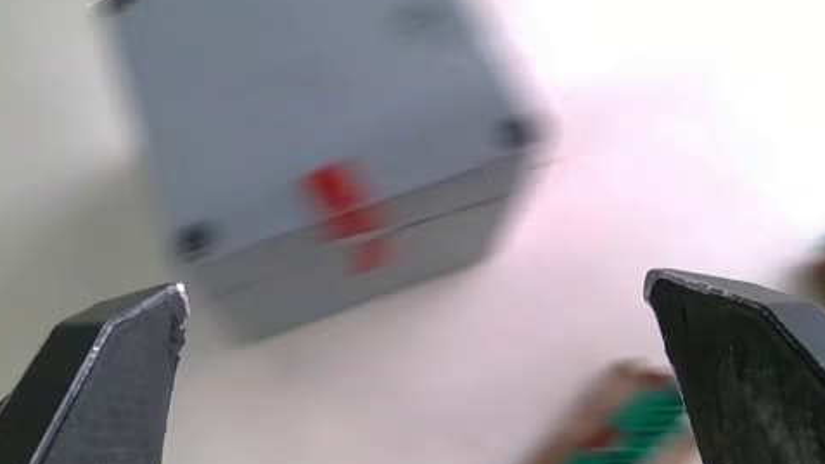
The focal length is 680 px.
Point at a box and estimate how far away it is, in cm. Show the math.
Position in the image: (341, 141)
Edge pixels: (151, 175), (489, 57)
Span in pixels = sqrt((489 - 151)^2 + (175 - 57)^2) = 358 px
Physical span: about 6.8 cm
Distance = focal length * physical span / span in pixels = 680 * 6.8 / 358 = 12.9 cm
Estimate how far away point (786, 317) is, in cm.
7.3
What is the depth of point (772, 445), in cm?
7.3
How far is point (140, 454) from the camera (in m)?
0.082
